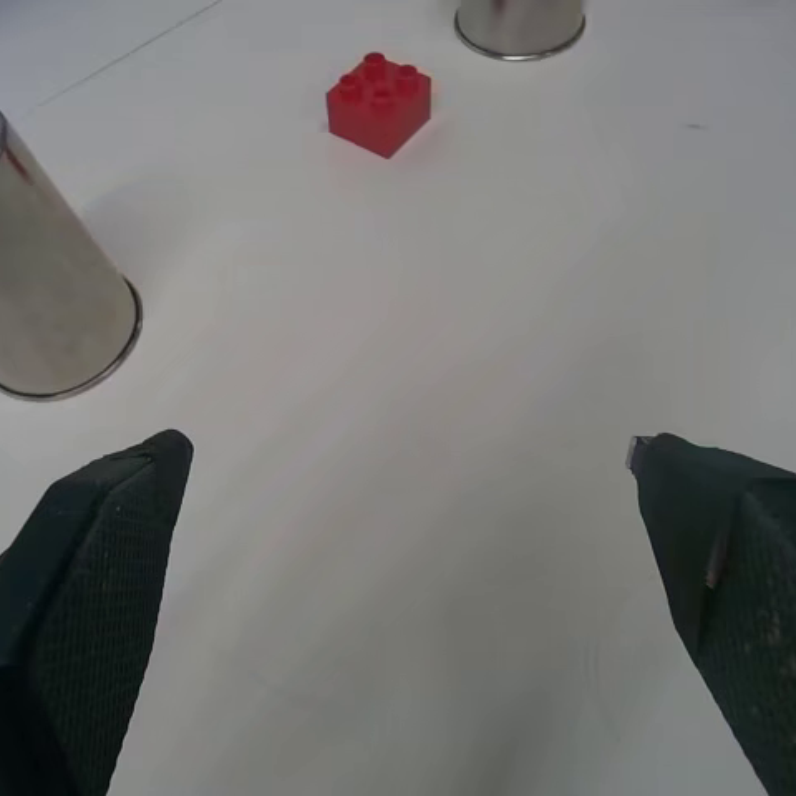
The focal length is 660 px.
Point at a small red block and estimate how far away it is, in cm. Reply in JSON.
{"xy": [378, 103], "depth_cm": 27.4}
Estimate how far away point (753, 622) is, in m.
0.069
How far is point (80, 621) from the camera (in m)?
0.064
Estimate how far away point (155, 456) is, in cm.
8.9
